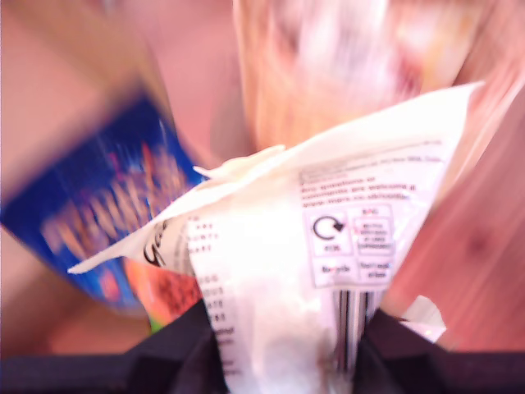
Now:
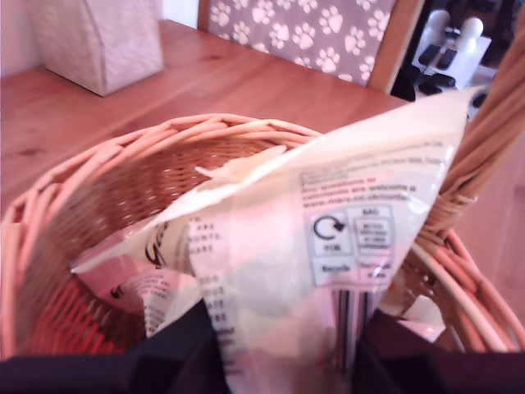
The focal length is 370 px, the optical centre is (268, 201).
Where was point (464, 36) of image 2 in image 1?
out of view
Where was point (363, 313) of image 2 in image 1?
on the gripper
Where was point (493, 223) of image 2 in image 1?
[505, 128]
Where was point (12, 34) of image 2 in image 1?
out of view
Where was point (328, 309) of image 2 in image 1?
moved
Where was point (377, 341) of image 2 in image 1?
on the gripper
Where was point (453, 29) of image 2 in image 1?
out of view
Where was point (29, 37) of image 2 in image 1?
out of view
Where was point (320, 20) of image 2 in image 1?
out of view
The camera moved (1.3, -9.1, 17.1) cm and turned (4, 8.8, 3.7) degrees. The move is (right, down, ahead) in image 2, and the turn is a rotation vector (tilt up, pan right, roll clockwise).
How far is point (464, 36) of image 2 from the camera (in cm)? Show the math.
In image 1: out of view, so can't triangulate
Depth by eye ≈ 148.5 cm
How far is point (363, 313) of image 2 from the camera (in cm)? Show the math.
In image 1: it moves with the camera, so can't triangulate
Depth by eye ≈ 8.8 cm
